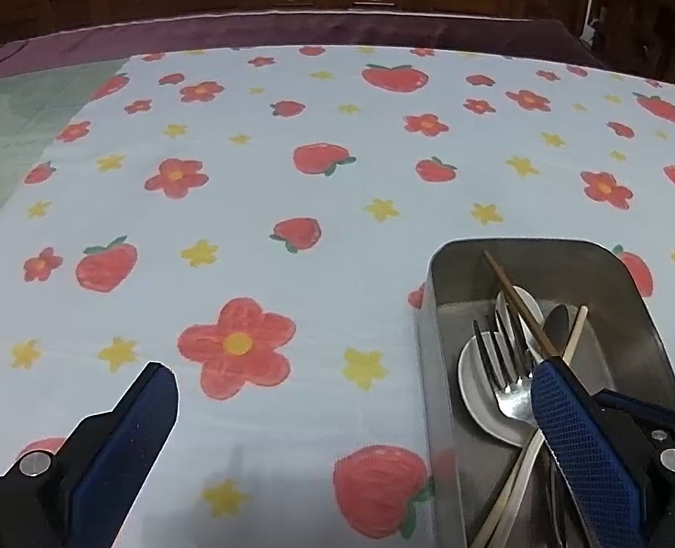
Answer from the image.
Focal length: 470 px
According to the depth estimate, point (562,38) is 971 millimetres from the camera.
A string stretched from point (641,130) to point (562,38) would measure 697 millimetres.
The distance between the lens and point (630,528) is 60 millimetres.
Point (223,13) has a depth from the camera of 1064 millimetres.
